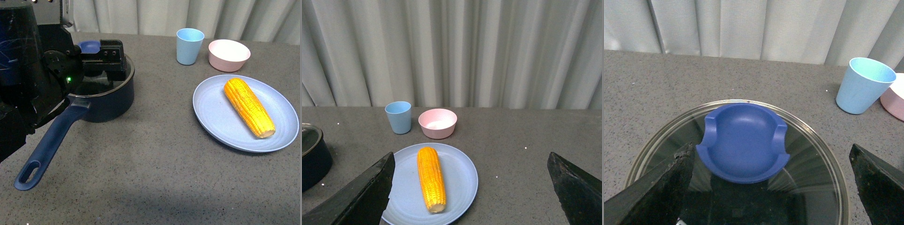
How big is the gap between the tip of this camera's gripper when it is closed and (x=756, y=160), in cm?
1.7

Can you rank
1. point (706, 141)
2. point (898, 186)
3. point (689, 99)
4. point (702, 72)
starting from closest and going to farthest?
point (898, 186)
point (706, 141)
point (689, 99)
point (702, 72)

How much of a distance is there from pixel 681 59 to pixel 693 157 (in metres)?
0.37

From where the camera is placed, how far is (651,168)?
14.8 cm

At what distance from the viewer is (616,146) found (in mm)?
248

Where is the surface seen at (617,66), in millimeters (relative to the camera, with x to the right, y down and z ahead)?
(-276, -98, 374)

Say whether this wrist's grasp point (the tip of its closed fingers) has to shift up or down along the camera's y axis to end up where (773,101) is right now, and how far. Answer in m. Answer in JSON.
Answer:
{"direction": "up", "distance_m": 0.044}

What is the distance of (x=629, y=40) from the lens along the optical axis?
1.319 ft

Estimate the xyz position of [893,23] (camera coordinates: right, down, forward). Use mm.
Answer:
(324, -213, 431)

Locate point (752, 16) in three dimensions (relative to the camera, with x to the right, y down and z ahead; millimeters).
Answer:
(-4, -198, 372)

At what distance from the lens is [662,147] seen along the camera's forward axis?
6.36 inches

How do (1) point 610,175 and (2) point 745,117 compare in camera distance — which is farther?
(1) point 610,175

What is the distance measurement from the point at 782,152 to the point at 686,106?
0.804 ft

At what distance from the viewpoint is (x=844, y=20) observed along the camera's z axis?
16.72 inches

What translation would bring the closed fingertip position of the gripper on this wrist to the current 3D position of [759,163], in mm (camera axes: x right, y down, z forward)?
(-7, 10, 10)

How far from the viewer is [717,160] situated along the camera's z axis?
0.11 metres

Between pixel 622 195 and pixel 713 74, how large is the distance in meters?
0.35

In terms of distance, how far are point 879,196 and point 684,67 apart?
402 mm

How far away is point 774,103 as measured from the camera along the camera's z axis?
0.35 meters

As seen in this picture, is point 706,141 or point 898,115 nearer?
point 706,141

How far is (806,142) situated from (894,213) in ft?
0.35

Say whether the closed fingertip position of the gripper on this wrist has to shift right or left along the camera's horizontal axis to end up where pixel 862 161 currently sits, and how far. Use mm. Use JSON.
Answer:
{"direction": "right", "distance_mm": 42}

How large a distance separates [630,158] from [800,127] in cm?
21.7

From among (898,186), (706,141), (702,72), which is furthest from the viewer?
(702,72)

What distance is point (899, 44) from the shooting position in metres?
0.45

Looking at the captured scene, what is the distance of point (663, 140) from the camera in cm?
16.5

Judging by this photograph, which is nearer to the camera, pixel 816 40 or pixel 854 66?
pixel 854 66
